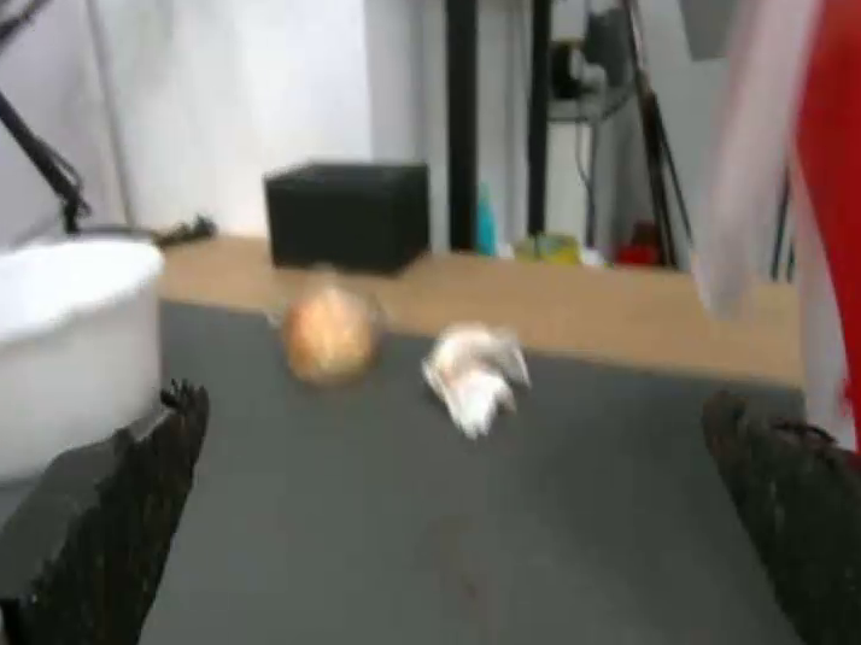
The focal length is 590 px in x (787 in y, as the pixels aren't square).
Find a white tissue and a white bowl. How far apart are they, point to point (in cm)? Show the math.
White tissue: pixel (472, 367), depth ≈ 48.1 cm
White bowl: pixel (10, 357), depth ≈ 39.0 cm
Gap in the image plane ≈ 31.9 cm
Depth gap = 48.1 − 39.0 = 9.1 cm
Straight-line distance = √(gap in the image plane² + depth gap²) = √(31.9² + 9.1²) = 33.2 cm
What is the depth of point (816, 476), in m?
0.090
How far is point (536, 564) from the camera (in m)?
0.348
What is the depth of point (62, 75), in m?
1.033
